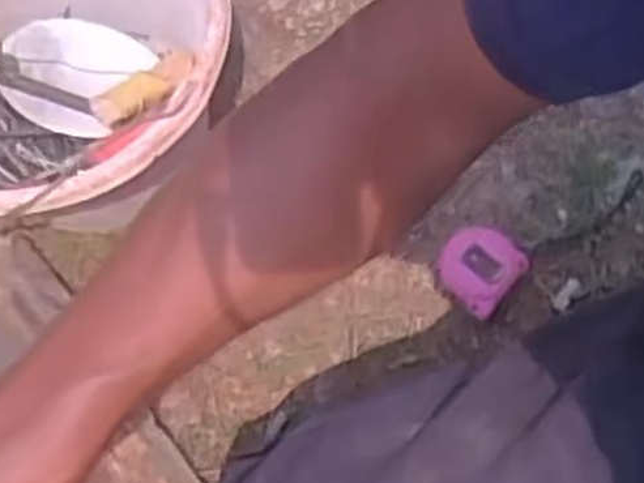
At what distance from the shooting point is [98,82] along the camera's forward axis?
0.88 m

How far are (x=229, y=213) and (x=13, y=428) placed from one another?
110 millimetres

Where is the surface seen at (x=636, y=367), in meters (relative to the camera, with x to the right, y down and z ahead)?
(0.161, 0.065, 0.512)

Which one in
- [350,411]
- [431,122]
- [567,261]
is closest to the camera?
[431,122]

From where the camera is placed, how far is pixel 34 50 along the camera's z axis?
0.86m

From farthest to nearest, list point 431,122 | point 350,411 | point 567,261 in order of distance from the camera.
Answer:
point 567,261 > point 350,411 > point 431,122

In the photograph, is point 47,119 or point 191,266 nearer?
point 191,266

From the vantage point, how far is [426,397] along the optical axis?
0.60m

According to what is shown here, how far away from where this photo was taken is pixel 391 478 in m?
0.56

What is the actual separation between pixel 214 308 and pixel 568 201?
533 millimetres

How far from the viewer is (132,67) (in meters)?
0.89

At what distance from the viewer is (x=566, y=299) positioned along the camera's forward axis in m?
0.84

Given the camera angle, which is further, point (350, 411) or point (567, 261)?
point (567, 261)

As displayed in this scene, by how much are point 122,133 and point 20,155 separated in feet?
0.30

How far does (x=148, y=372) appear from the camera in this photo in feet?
1.27

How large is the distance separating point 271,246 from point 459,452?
21.7 cm

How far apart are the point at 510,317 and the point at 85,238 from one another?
37.2cm

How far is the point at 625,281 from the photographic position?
33.48 inches

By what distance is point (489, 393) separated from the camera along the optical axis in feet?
1.86

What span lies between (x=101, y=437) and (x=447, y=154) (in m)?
0.17

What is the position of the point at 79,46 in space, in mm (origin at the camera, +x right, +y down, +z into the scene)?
(-206, -167, 875)

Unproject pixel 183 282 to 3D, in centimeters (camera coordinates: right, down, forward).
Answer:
(-5.2, 1.5, 39.1)
